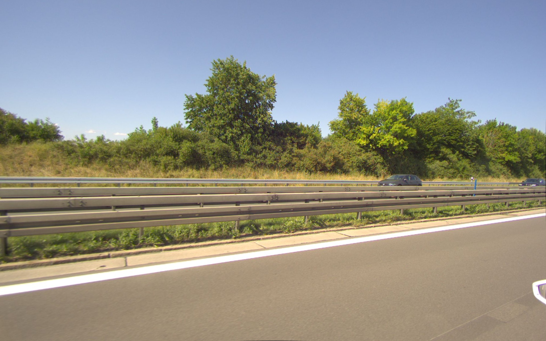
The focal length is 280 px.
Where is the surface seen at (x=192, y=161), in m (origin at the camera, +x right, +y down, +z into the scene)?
(-7.30, -0.96, 24.65)

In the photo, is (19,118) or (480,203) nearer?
(480,203)

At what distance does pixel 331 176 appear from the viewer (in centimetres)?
3026

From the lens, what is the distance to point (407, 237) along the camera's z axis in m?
6.64

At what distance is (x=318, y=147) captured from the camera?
32.5 meters

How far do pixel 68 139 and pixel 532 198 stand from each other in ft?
101

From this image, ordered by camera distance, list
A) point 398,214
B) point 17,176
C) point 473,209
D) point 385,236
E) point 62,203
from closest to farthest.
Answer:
point 62,203, point 385,236, point 398,214, point 473,209, point 17,176

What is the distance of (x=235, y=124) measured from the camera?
28859 mm

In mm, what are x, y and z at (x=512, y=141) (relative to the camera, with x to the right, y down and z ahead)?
(48671, -6181, 57279)

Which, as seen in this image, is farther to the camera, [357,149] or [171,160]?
[357,149]

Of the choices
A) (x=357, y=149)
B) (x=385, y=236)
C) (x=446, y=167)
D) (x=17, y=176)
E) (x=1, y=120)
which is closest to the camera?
(x=385, y=236)

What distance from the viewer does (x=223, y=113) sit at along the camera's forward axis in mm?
28613

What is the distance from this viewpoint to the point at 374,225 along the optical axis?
805 cm

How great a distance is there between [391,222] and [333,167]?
24102 mm

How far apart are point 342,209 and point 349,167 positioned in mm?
27175

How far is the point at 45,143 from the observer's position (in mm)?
20287

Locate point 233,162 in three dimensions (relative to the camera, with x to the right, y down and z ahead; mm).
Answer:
(-3987, -959, 26575)

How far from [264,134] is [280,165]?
3.57 m

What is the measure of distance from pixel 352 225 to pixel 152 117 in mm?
25044

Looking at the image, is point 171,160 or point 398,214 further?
point 171,160

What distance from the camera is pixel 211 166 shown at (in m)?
25.1

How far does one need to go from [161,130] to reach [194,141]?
3030mm

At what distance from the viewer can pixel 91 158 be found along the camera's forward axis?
20.7 metres
